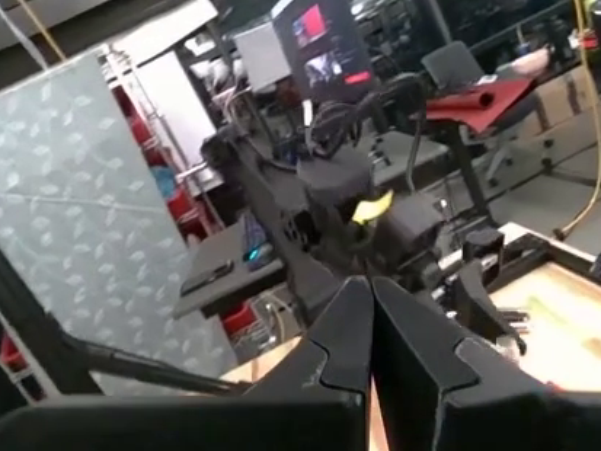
distance from camera to the spot at 98,362 (m):
0.70
range offset the spot at 28,361 behind the spot at 569,285 (m):
1.71
lens-to-spot at 9,93 distance (m):
2.05
foreground pick, the spot at 175,138 vs the spot at 70,275:
spot at 70,275
the spot at 128,291 observed depth (m):
2.29
